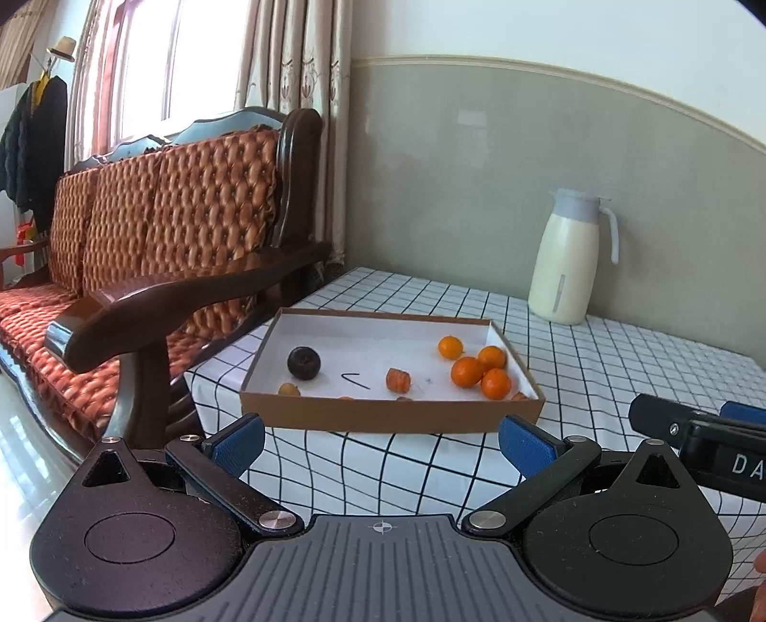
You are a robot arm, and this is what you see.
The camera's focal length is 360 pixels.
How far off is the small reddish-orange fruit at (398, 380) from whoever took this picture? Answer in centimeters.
42.9 centimeters.
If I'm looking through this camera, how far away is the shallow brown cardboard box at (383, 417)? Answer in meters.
0.366 meters.
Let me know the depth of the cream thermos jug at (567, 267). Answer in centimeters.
63.3 centimeters.
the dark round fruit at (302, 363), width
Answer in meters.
0.044 meters.
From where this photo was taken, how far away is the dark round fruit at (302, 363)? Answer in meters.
0.438 meters.
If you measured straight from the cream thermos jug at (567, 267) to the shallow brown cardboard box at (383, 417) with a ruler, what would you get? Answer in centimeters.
49.9 centimeters.
